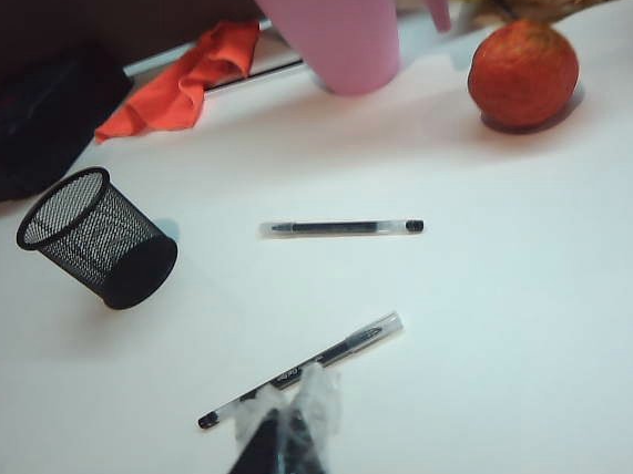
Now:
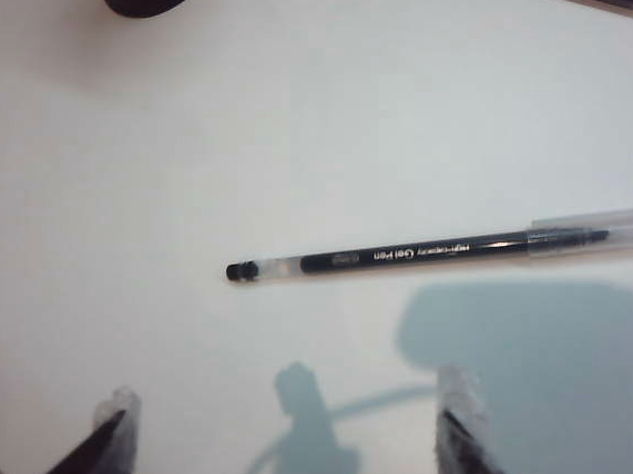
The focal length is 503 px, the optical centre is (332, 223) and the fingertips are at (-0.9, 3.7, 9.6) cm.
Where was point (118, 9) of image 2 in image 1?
[113, 305]
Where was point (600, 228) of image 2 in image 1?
[376, 325]
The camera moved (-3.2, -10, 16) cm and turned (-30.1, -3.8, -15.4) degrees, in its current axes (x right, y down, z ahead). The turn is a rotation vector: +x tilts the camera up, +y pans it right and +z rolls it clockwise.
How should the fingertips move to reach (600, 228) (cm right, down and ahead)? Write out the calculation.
In image 1: (376, 325)
Lens distortion: small
With the camera's turn undone = (376, 325) rotated by (30.1, 3.8, 15.4) degrees = (419, 70)
Shift in x = 419 - 600 = -181 px
Pixels from centre = 419 - 332 = 87 px
Depth = (focal length * move right - pixels from centre * move ahead) / shift = (503 * (-3.2) - 87 * 16) / (-181) = (-1609.6 - 1392) / (-181) = -3001.6 / (-181) = 16.6 cm
Right of the camera = (x - centre x) * depth / focal length = (600 - 332) * 16.6 / 503 = 8.8 cm
Down from the camera = (y - centre y) * depth / focal length = (228 - 223) * 16.6 / 503 = 0.2 cm
From the fingertips = (right, down, depth) - fingertips = (8.8, 0.2, 16.6) - (-0.9, 3.7, 9.6) = (9.7, -3.5, 7.0) cm
Between the fingers? no
